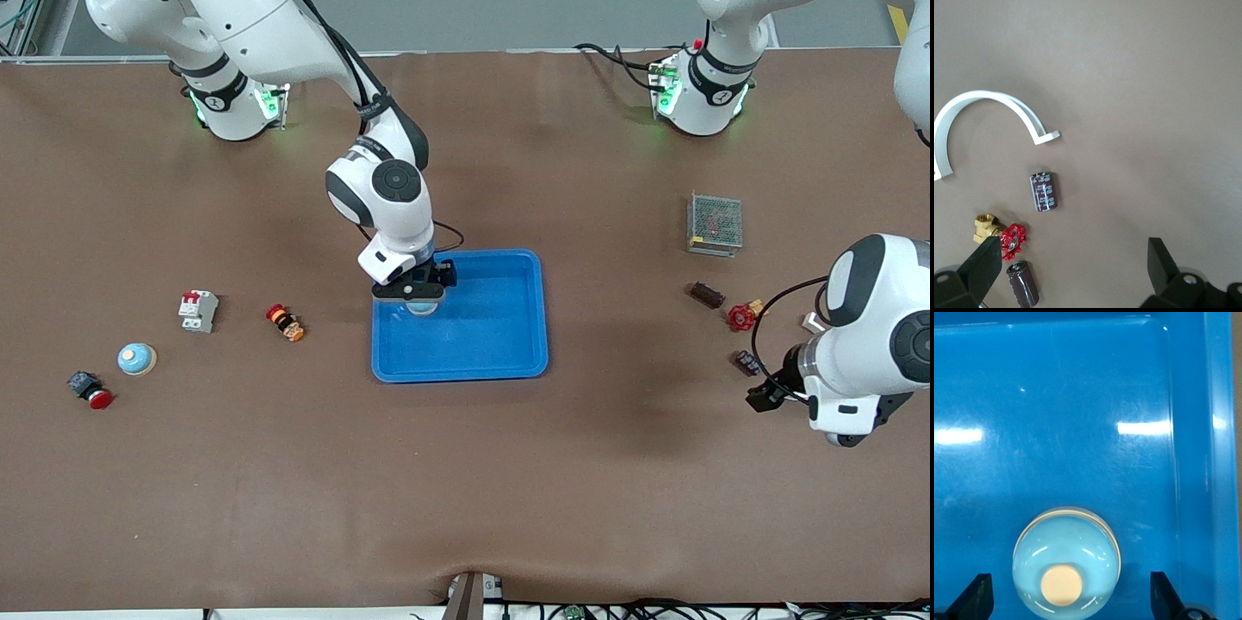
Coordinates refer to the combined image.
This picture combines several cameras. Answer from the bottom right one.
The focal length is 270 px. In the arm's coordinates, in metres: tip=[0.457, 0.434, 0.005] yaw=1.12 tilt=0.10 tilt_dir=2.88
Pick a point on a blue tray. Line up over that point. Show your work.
Blue tray: pixel (1073, 416)
Spot straight below the gripper: (1071, 577)
Offset right in the image ≈ 0.004 m
Offset up in the image ≈ 0.098 m
Image right, in the arm's axes = (cos(yaw), sin(yaw)) = (cos(1.12), sin(1.12)) = (0.436, 0.900)
Image up, in the arm's axes = (-sin(yaw), cos(yaw)) = (-0.900, 0.436)
Move = offset right × image right + offset up × image up = 0.004 × (0.436, 0.900) + 0.098 × (-0.900, 0.436) = (-0.086, 0.046) m
Goal = tip + move = (0.457, 0.434) + (-0.086, 0.046) = (0.371, 0.480) m
Length of the move = √((-0.086)² + 0.046²) = 0.098 m
Lined up before the move (within 0.02 m)? 0.098 ≥ 0.02, so no
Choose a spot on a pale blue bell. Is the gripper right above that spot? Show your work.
Pale blue bell: pixel (1066, 565)
Spot straight below the gripper: (1071, 577)
Offset right in the image ≈ 0.001 m
Offset up in the image ≈ 0.018 m
Image right, in the arm's axes = (cos(yaw), sin(yaw)) = (cos(1.12), sin(1.12)) = (0.436, 0.900)
Image up, in the arm's axes = (-sin(yaw), cos(yaw)) = (-0.900, 0.436)
Move = offset right × image right + offset up × image up = 0.001 × (0.436, 0.900) + 0.018 × (-0.900, 0.436) = (-0.016, 0.009) m
Goal = tip + move = (0.457, 0.434) + (-0.016, 0.009) = (0.441, 0.443) m
Length of the move = √((-0.016)² + 0.009²) = 0.018 m
Lined up (within 0.02 m)? 0.018 < 0.02, so yes
